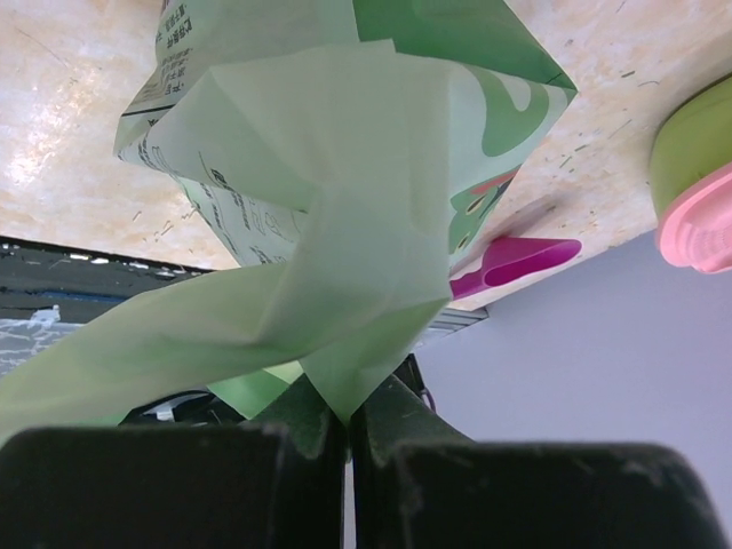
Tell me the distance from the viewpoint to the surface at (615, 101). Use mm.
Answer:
The surface at (615, 101) sits about 378 mm away.
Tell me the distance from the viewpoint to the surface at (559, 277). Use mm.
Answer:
The surface at (559, 277) sits about 875 mm away.
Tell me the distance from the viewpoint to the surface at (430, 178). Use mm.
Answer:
The surface at (430, 178) sits about 89 mm away.
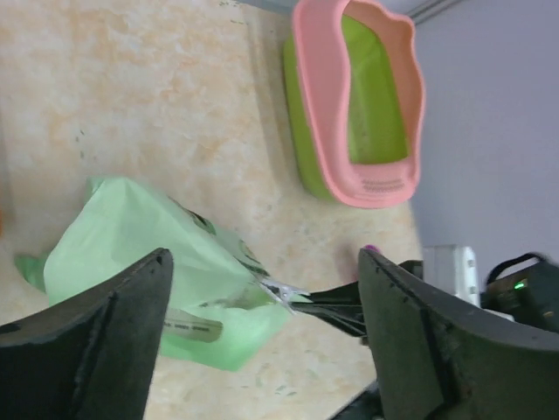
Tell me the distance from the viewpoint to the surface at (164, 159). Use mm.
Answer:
The surface at (164, 159) sits about 486 mm away.
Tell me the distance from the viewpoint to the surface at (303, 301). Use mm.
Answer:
The surface at (303, 301) sits about 379 mm away.
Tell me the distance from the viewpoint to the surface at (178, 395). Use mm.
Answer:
The surface at (178, 395) sits about 444 mm away.
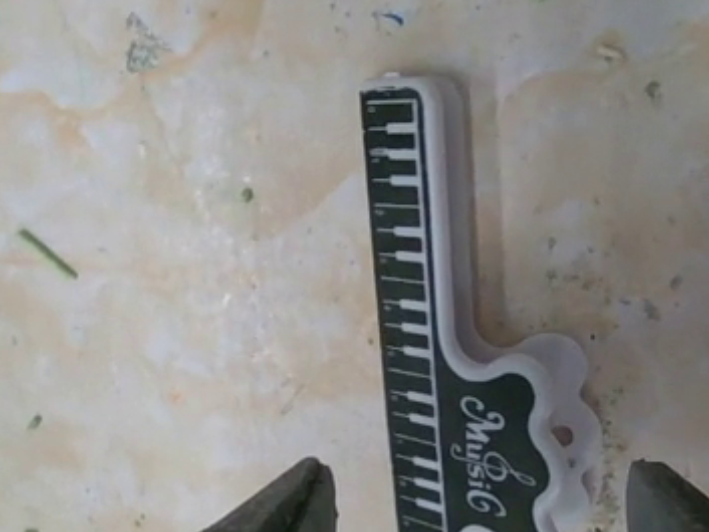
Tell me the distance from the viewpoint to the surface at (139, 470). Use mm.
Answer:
The surface at (139, 470) sits about 231 mm away.
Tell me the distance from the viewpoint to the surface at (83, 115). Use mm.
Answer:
The surface at (83, 115) sits about 214 mm away.
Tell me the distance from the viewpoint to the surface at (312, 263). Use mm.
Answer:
The surface at (312, 263) sits about 198 mm away.
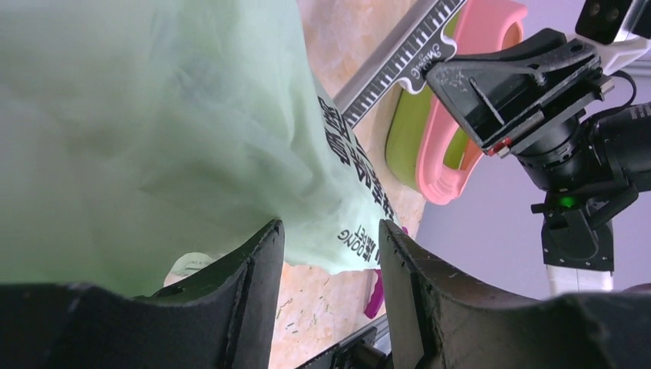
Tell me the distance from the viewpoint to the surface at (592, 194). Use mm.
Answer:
The surface at (592, 194) sits about 301 mm away.
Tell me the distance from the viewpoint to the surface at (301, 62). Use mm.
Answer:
The surface at (301, 62) sits about 138 mm away.
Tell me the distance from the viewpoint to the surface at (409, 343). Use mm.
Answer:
The surface at (409, 343) sits about 88 mm away.
